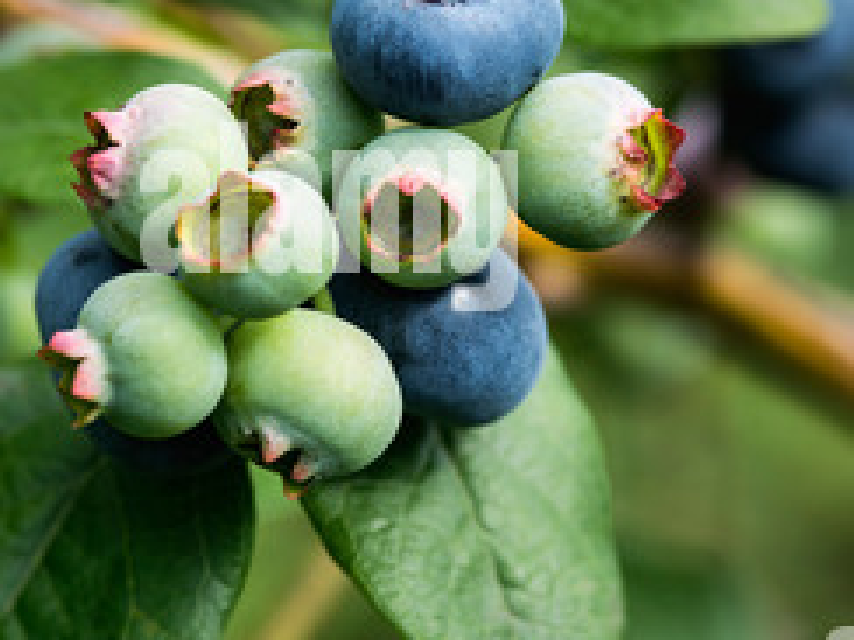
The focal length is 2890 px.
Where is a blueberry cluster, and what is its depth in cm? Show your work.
Position in the image: (341, 218)
Opposite edges: (75, 414), (607, 78)
Size in pixels = √((607 - 75)² + (414 - 78)²) = 629 px
True size ≈ 3.4 cm
Depth = focal length × true size / size in pixels = 2890 × 3.4 / 629 = 15.6 cm
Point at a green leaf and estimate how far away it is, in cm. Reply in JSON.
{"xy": [26, 631], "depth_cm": 17.5}
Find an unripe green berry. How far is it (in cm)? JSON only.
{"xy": [309, 396], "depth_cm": 15.4}
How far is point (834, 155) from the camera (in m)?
0.238
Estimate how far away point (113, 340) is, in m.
0.155
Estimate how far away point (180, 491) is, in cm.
17.2
